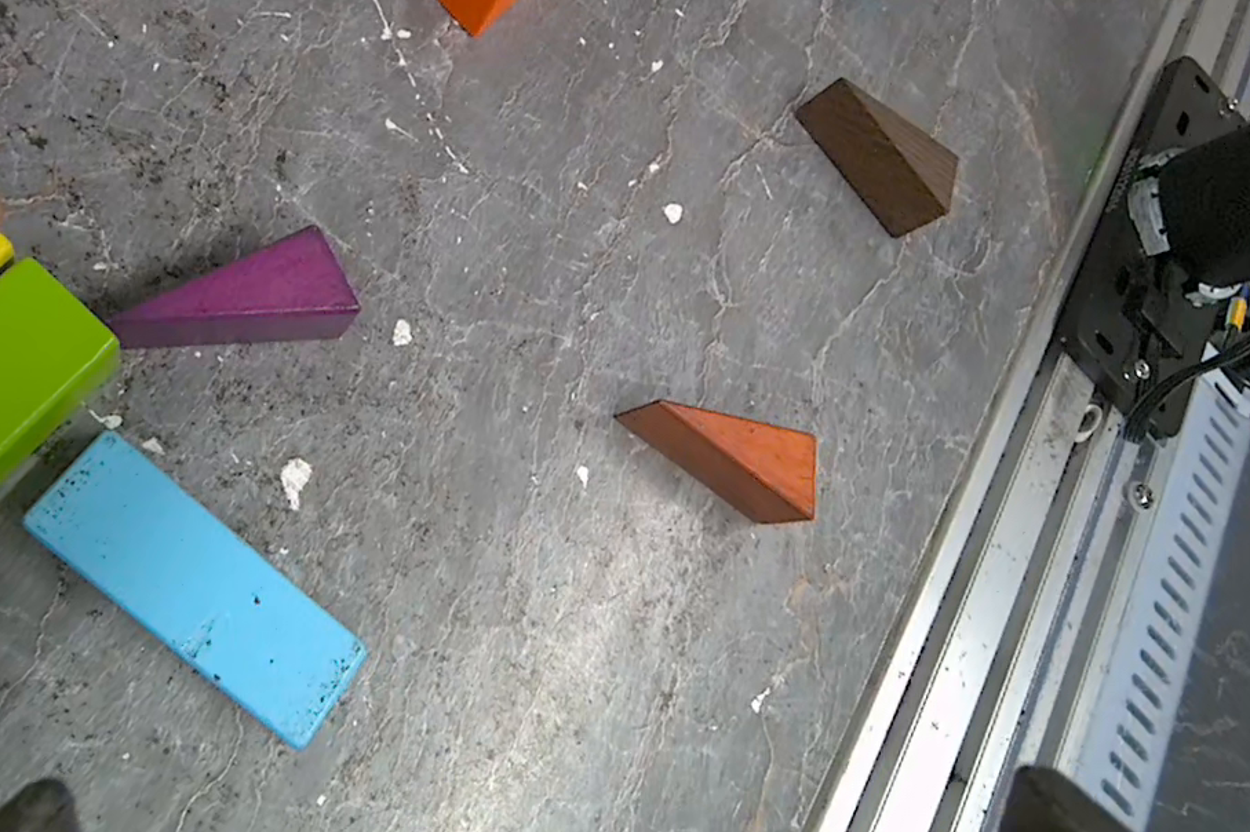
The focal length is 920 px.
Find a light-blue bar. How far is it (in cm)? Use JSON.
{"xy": [116, 515], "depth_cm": 22.5}
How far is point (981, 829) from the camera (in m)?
0.322
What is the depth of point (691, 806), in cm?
28.2
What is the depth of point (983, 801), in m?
0.326
